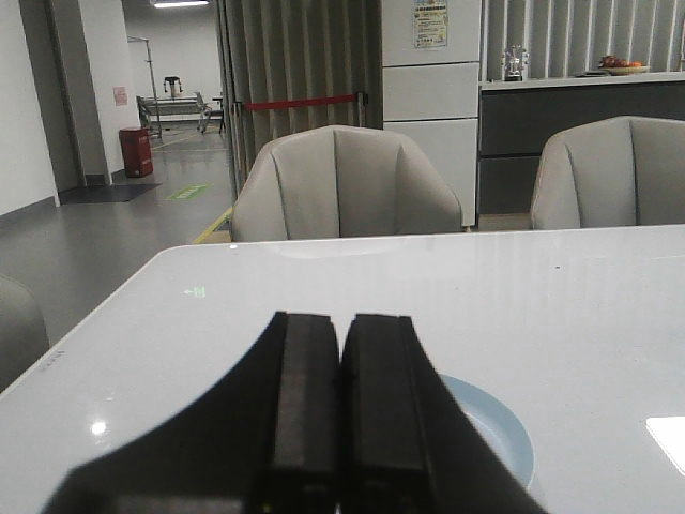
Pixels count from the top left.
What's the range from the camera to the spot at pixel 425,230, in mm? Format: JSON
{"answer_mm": 1146}

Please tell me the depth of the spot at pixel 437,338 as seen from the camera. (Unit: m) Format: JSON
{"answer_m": 0.562}

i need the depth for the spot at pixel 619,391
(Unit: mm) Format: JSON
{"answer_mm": 454}

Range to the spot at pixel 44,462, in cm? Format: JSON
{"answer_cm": 40.5}

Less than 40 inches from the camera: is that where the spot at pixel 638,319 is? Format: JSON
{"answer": true}

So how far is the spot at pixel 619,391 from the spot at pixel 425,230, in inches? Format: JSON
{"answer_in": 27.9}

